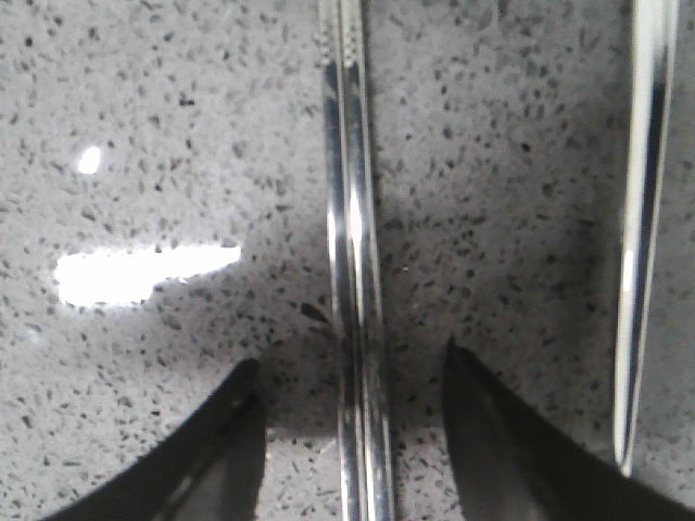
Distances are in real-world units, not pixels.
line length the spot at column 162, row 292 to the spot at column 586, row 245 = 9.3 centimeters
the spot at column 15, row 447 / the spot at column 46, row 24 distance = 9.8 centimeters
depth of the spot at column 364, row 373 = 12.3 centimeters
